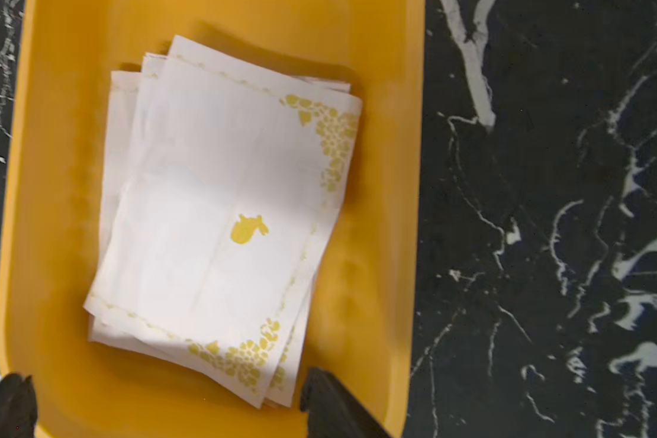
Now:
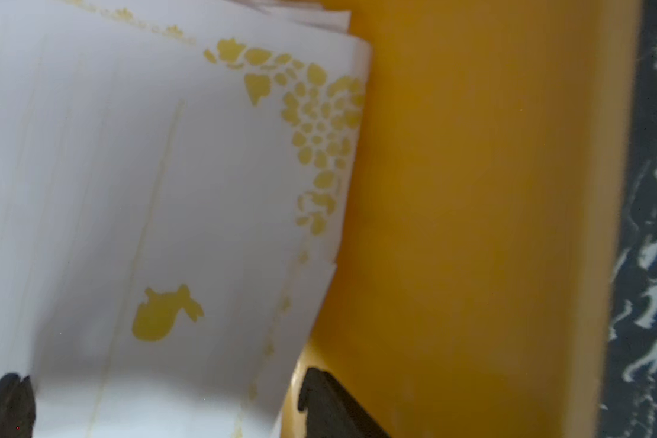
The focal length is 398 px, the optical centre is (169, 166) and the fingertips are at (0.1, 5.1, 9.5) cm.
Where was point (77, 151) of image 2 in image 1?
[218, 137]
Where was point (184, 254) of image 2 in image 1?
[264, 191]
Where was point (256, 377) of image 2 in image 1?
[295, 273]
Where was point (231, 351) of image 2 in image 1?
[281, 255]
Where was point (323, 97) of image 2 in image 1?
[335, 123]
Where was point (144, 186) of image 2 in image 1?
[247, 156]
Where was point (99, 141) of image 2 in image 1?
[228, 134]
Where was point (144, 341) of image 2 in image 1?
[236, 243]
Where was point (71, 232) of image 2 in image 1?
[211, 173]
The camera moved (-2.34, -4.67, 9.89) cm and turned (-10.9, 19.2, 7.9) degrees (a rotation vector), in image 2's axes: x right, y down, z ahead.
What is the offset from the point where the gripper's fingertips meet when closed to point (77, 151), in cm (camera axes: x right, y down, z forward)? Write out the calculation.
Match in image 1: (218, 137)
Lens distortion: small
With the camera's turn undone = (218, 137) rotated by (10.9, -19.2, -7.9) degrees = (72, 60)
Shift in y = 60 - 151 = -91 px
Pixels from centre = 60 - 166 = -106 px
Depth = (focal length × move down - pixels from centre × move ahead) / shift = (398 × (-4.67) - (-106) × 9.89) / (-91) = (-1858.66 - (-1048.34)) / (-91) = -810.32 / (-91) = 8.9 cm
Right of the camera = (x - centre x) × depth / focal length = (77 - 169) × 8.9 / 398 = -2.1 cm
Down from the camera = (y - centre y) × depth / focal length = (151 - 166) × 8.9 / 398 = -0.3 cm
Offset = (right, down, depth) - fingertips = (-2.1, -0.3, 8.9) - (0.1, 5.1, 9.5) = (-2.2, -5.4, -0.6) cm
Between the fingers? no
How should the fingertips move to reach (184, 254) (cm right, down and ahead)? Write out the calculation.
Match in image 1: (264, 191)
Lens distortion: small
With the camera's turn undone = (264, 191) rotated by (10.9, -19.2, -7.9) degrees = (126, 111)
Shift in y = 111 - 254 = -143 px
Pixels from centre = 111 - 166 = -55 px
Depth = (focal length × move down - pixels from centre × move ahead) / shift = (398 × (-4.67) - (-55) × 9.89) / (-143) = (-1858.66 - (-543.95)) / (-143) = -1314.71 / (-143) = 9.2 cm
Right of the camera = (x - centre x) × depth / focal length = (184 - 169) × 9.2 / 398 = 0.3 cm
Down from the camera = (y - centre y) × depth / focal length = (254 - 166) × 9.2 / 398 = 2.0 cm
Offset = (right, down, depth) - fingertips = (0.3, 2.0, 9.2) - (0.1, 5.1, 9.5) = (0.2, -3.1, -0.3) cm
Between the fingers? no
